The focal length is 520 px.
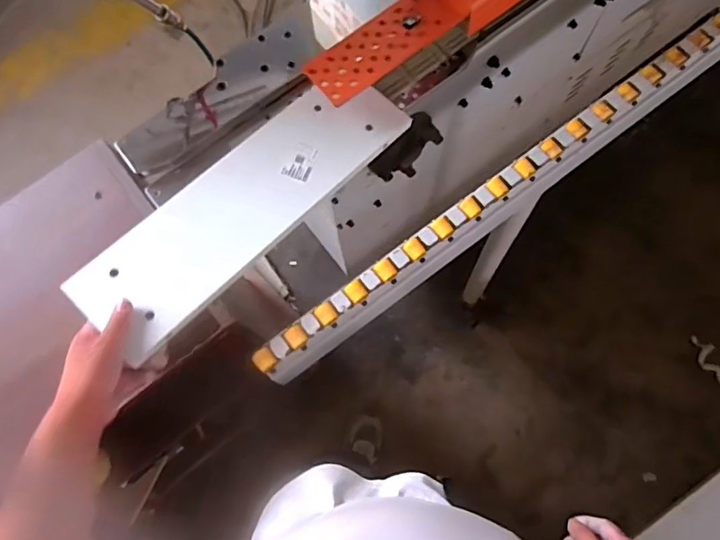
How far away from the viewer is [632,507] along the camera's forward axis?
1.458m

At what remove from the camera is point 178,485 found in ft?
4.625

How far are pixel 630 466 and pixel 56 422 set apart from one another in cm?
149.9

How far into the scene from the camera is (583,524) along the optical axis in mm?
696

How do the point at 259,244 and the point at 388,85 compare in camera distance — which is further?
the point at 388,85

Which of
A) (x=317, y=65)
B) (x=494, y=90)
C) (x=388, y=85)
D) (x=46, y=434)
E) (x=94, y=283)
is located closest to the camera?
(x=46, y=434)

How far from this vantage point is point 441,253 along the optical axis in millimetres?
730

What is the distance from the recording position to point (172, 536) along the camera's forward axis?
4.537ft

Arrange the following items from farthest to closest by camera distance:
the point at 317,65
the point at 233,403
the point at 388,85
the point at 233,403, the point at 388,85, the point at 317,65

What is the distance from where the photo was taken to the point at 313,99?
742mm

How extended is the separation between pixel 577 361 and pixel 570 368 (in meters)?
0.032

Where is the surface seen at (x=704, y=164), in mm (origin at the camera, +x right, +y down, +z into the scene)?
(1002, -307, 1517)

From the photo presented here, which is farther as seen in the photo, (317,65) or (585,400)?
(585,400)

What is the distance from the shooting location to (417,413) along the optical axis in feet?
4.981

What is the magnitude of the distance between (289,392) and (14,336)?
0.890 m

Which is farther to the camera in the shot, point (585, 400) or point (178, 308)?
point (585, 400)

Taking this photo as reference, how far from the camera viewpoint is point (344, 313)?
699 millimetres

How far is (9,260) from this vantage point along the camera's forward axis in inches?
28.98

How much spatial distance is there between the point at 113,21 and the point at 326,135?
4.638ft

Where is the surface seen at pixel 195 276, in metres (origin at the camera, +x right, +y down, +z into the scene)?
(-0.205, 0.008, 0.648)

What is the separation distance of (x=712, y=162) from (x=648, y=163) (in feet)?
0.631

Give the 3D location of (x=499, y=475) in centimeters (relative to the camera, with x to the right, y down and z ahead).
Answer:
(38.1, 56.0, 142.2)

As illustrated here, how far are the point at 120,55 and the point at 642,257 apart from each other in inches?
70.73
